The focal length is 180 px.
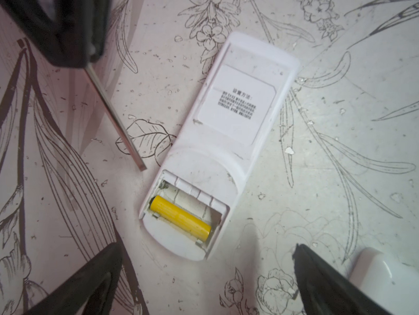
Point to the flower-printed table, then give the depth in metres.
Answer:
(374, 191), 0.124 metres

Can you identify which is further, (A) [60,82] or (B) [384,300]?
(A) [60,82]

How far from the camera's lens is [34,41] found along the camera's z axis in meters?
0.064

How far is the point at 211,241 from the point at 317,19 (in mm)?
174

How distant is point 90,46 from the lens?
2.80 inches

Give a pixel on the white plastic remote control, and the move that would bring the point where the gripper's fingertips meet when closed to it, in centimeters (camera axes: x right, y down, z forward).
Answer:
[237,109], offset (2.1, -8.0, 2.5)

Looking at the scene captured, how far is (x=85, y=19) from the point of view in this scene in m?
0.062

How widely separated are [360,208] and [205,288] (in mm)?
119

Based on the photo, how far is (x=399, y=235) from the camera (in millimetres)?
121

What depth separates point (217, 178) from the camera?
11.5 centimetres

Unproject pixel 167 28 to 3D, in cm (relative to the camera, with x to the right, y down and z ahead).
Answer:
(-3.5, -10.1, 14.4)

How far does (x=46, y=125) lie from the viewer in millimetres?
145

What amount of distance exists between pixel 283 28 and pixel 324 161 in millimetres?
101

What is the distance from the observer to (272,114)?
0.119 meters

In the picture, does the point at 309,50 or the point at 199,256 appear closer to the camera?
the point at 199,256

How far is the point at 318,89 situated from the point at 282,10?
0.067 metres

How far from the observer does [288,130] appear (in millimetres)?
132

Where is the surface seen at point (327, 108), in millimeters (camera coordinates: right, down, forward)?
(87, -34, 131)
